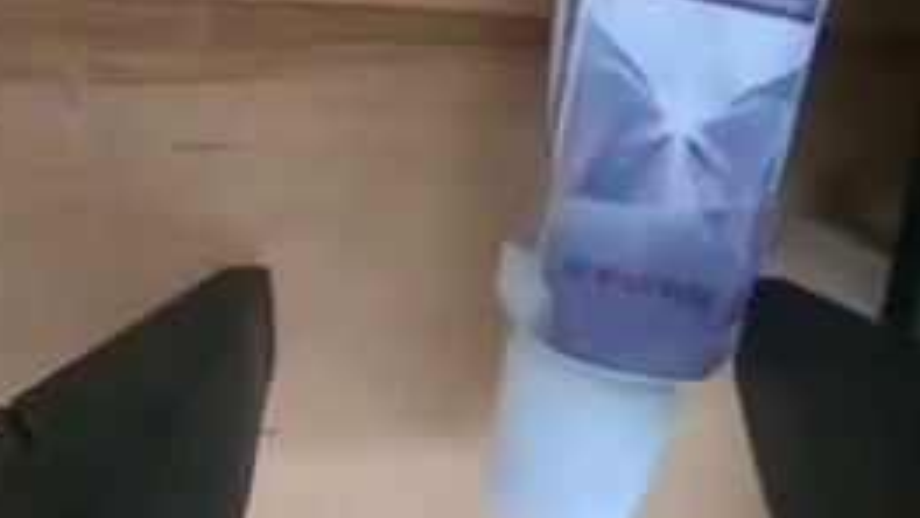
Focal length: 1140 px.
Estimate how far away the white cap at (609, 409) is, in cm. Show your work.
True size ≈ 1.7 cm
Opposite edges: (497, 403), (671, 413)
Size in pixels = √((671 − 497)² + (413 − 403)²) = 174 px
Distance from the camera = focal length × true size / size in pixels = 1140 × 1.7 / 174 = 11.1 cm
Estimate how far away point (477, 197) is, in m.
0.12
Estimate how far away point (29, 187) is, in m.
0.10
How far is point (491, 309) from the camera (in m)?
0.12
